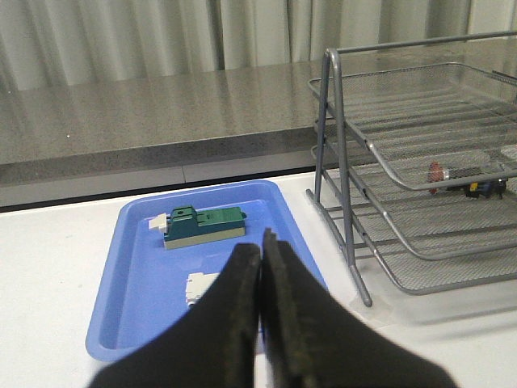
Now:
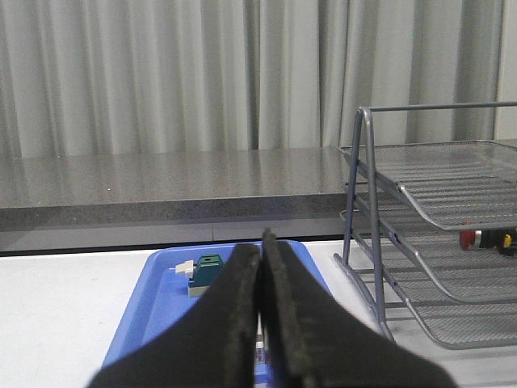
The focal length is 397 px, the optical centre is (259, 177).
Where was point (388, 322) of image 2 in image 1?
[357, 263]
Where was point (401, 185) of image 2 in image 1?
[369, 142]
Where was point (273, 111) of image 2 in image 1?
[237, 26]
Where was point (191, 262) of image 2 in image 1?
[163, 216]
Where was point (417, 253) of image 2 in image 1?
[385, 213]
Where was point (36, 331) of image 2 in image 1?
[17, 299]
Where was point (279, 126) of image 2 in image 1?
[245, 42]
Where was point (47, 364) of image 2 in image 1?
[33, 336]
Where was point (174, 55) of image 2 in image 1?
out of view
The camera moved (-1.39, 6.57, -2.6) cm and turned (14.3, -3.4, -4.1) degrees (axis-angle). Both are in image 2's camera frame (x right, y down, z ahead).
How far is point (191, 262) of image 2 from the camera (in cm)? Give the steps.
Same point in image 1: (163, 216)
Lens distortion: small
With the camera's turn undone = (163, 216) rotated by (-14.3, 3.4, 4.1) degrees = (177, 313)
Shift in y = 313 − 262 = 51 px
Pixels from centre = 313 − 177 = 136 px
Depth = (focal length × move down − pixels from centre × move ahead) / shift = (397 × 6.57 − 136 × (-2.6)) / 51 = (2608.29 − (-353.6)) / 51 = 2961.89 / 51 = 58.1 cm
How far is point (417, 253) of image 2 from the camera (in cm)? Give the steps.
Same point in image 1: (385, 213)
Lens distortion: small
With the camera's turn undone = (385, 213) rotated by (-14.3, 3.4, 4.1) degrees = (413, 330)
Shift in y = 330 − 253 = 77 px
Pixels from centre = 330 − 177 = 153 px
Depth = (focal length × move down − pixels from centre × move ahead) / shift = (397 × 6.57 − 153 × (-2.6)) / 77 = (2608.29 − (-397.8)) / 77 = 3006.09 / 77 = 39.0 cm
